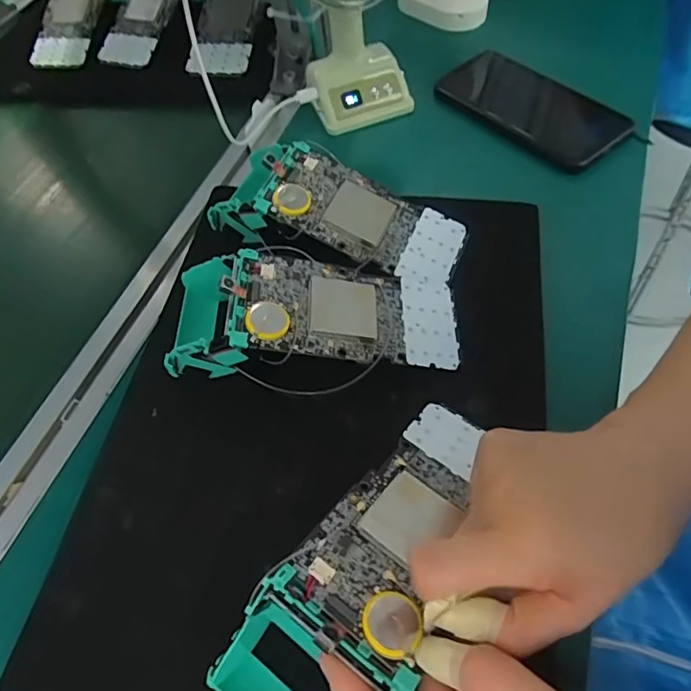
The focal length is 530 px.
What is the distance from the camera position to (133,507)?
29.3 cm

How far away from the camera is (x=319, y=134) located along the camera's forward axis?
1.549 ft

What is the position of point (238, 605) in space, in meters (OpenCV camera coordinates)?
(-0.055, 0.134, 0.275)

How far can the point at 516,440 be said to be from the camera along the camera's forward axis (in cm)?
23.5

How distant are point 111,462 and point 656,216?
1.524 meters

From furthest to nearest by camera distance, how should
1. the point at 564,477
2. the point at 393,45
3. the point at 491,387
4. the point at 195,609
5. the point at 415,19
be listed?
the point at 415,19 > the point at 393,45 > the point at 491,387 > the point at 195,609 > the point at 564,477

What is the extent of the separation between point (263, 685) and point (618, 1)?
0.817 m

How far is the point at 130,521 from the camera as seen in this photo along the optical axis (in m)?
0.289

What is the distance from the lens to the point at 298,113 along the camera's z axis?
47.5 centimetres

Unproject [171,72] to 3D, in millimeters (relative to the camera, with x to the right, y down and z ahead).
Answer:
(-178, -280, 546)

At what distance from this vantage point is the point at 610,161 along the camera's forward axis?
396 mm

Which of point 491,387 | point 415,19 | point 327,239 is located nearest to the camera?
point 491,387

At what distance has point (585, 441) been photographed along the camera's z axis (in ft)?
0.770

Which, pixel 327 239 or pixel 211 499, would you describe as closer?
pixel 211 499

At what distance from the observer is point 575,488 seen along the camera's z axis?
21.7cm

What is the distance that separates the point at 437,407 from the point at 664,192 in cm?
135.8

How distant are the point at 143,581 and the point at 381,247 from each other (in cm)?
23.9

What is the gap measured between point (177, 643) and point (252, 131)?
0.390 metres

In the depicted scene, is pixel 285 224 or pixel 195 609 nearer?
pixel 195 609

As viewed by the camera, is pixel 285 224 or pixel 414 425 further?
pixel 285 224

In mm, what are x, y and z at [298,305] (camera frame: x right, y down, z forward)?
(-27, -24, 310)

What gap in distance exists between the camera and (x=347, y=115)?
1.538 feet

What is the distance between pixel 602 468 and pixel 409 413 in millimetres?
109
